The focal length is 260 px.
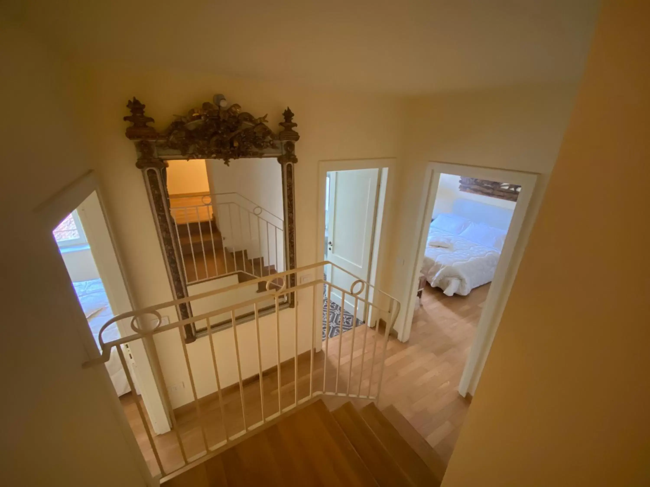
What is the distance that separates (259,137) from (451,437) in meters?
2.84

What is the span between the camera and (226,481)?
1.31 m

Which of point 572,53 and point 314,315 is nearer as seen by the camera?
point 572,53

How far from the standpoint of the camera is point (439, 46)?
115cm

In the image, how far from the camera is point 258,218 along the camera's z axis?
7.79 feet

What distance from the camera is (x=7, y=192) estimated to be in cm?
68

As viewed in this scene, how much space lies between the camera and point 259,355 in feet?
4.48

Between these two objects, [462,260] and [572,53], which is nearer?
[572,53]

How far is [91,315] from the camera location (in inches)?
101

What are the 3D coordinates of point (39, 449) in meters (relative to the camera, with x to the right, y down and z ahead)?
(-0.66, 0.48, 0.60)

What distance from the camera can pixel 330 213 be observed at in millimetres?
3449

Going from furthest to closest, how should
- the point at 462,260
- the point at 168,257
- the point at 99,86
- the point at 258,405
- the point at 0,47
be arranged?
the point at 462,260
the point at 258,405
the point at 168,257
the point at 99,86
the point at 0,47

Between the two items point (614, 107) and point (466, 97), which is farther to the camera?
point (466, 97)

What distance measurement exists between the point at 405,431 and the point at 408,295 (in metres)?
1.28

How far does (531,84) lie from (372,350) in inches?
107

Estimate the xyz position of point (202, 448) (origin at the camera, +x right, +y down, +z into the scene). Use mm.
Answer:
(-968, 1623, 2047)

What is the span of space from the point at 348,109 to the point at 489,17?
1.41 meters

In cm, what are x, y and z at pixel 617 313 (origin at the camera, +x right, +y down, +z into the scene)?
(50, 12, 44)

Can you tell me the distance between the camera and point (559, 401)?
0.54 meters

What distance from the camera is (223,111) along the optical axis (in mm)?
1670

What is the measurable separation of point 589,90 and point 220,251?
2.37 metres

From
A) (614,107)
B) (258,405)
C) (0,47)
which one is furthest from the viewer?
(258,405)

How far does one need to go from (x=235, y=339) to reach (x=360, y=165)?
184 centimetres
